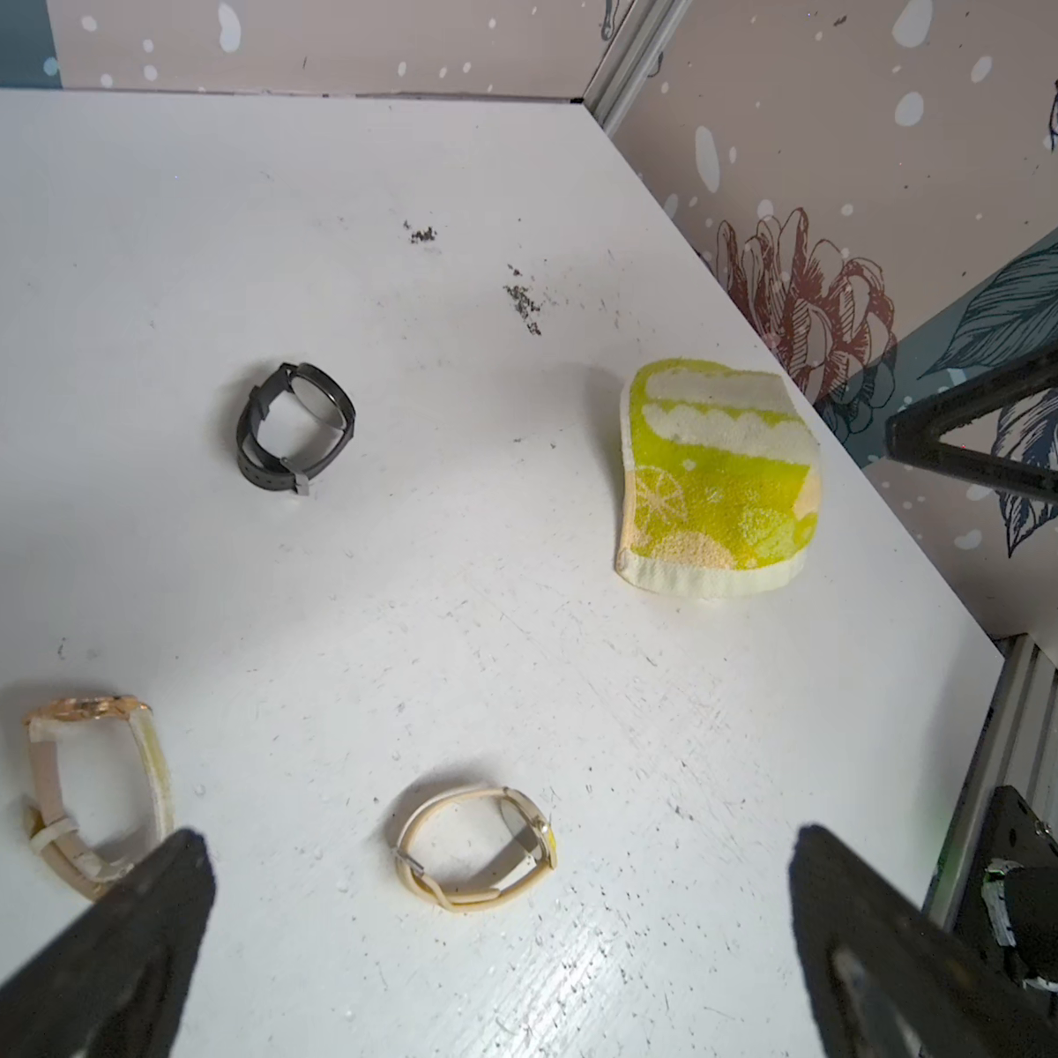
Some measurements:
**If a hook dragged the yellow-green cloth at (716, 477) horizontally until it lined up with the picture's centre, would it move right or left?**
Left.

**To find the yellow-green cloth at (716, 477) in a copy of this photo rotated 180 degrees, should you look on the right or left?**
Left.

